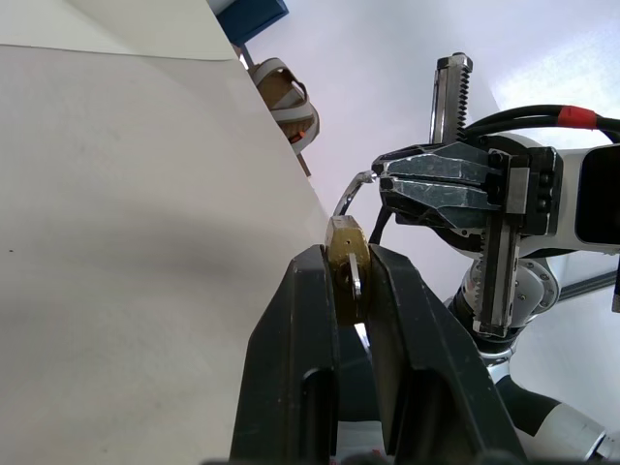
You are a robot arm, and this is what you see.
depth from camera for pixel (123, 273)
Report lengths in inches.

9.8

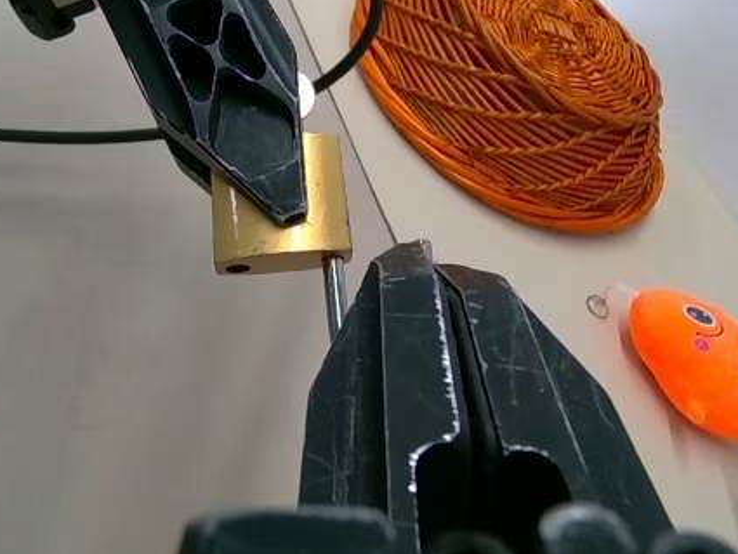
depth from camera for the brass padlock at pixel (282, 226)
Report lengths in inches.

4.3

